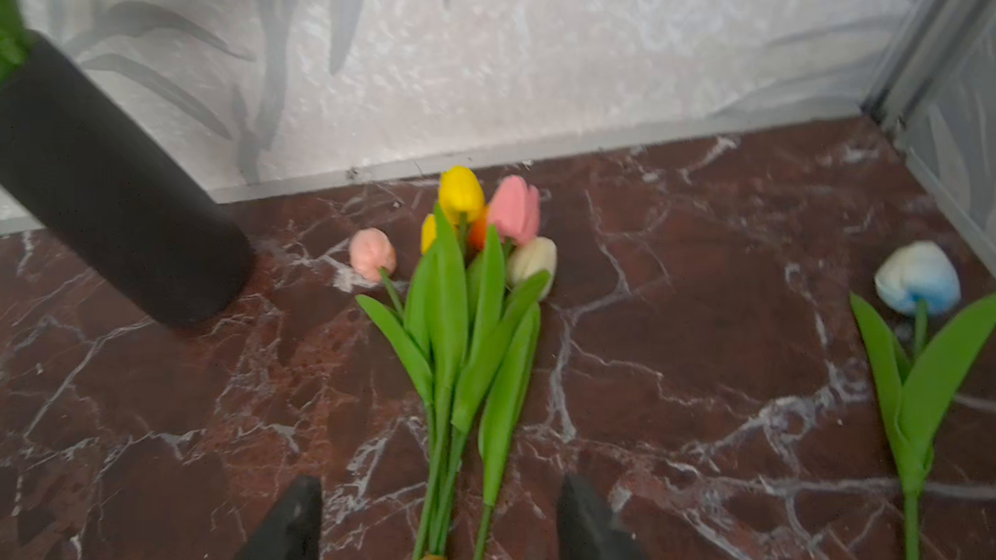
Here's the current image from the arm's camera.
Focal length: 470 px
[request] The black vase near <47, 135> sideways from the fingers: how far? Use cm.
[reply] Maybe 21.7 centimeters to the left.
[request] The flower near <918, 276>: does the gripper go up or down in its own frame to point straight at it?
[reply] The gripper should go down.
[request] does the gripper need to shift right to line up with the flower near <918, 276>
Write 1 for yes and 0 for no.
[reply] 1
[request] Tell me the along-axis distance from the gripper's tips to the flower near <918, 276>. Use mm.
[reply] Approx. 168 millimeters.
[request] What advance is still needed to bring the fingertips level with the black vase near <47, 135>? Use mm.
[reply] About 201 millimeters.
